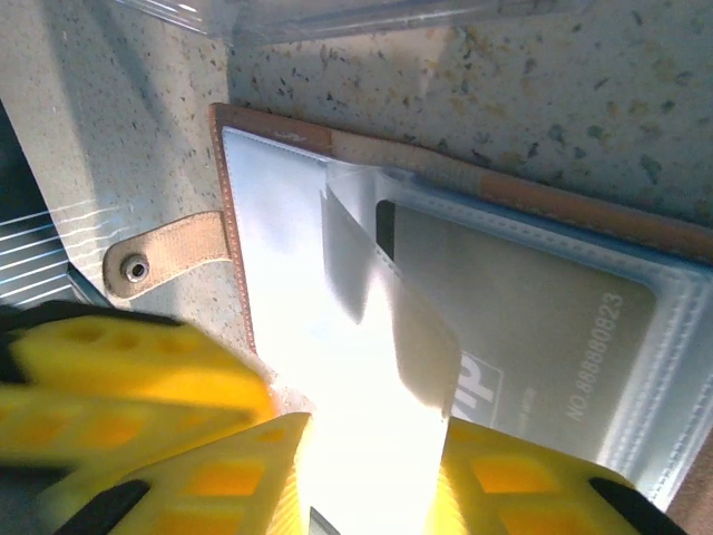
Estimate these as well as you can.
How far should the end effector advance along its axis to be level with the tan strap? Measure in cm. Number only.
7.9

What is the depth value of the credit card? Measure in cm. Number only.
8.4

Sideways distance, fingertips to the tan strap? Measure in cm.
left 6.6

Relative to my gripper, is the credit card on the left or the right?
right

